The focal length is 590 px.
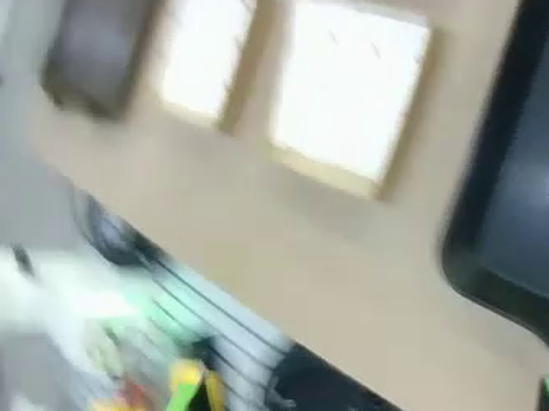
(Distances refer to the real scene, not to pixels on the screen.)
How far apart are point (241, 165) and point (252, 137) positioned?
2.9 centimetres

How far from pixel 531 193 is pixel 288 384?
1.338ft

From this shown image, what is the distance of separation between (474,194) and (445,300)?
3.20 inches

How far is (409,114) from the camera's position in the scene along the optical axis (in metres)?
0.446

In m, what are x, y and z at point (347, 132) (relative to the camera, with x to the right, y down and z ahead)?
(0.058, -0.059, 0.476)

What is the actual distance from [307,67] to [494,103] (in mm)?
179

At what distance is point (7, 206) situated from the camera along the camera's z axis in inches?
120.65

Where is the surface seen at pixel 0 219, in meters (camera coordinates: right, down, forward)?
(-1.559, 0.065, 3.132)

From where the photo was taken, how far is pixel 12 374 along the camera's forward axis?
3.009 metres

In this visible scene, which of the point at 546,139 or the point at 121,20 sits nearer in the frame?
the point at 546,139

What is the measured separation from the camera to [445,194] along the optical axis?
1.374ft

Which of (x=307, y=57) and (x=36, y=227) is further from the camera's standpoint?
(x=36, y=227)

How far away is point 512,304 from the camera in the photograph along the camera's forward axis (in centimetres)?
35.5

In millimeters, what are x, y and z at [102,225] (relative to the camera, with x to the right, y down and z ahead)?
(-291, 32, 973)

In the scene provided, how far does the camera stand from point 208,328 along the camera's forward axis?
2.644 feet

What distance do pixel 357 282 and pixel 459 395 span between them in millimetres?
123

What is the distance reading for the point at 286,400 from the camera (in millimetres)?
677

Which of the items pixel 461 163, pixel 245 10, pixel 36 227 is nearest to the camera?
pixel 461 163

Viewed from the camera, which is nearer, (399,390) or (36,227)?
(399,390)

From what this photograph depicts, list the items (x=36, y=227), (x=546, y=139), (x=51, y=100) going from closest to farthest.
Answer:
1. (x=546, y=139)
2. (x=51, y=100)
3. (x=36, y=227)

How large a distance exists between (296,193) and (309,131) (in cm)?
5.6

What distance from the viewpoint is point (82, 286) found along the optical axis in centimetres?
88.1

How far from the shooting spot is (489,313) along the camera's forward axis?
38.3 centimetres
